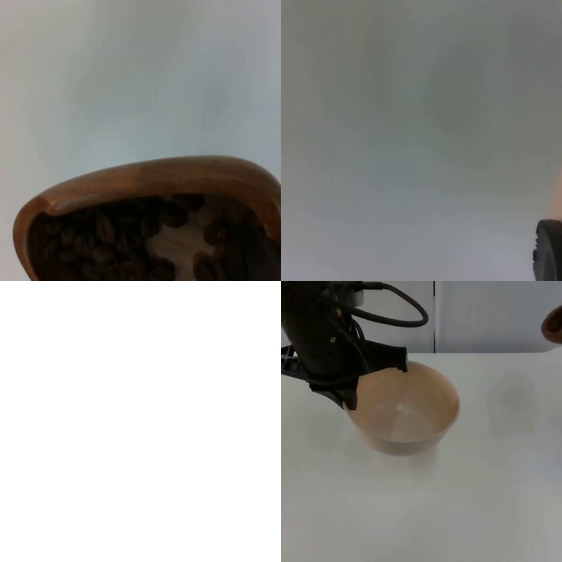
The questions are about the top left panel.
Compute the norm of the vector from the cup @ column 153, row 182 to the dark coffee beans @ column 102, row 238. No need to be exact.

3cm

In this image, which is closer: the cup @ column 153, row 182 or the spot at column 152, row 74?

the cup @ column 153, row 182

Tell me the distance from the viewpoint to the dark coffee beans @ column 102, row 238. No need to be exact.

13cm

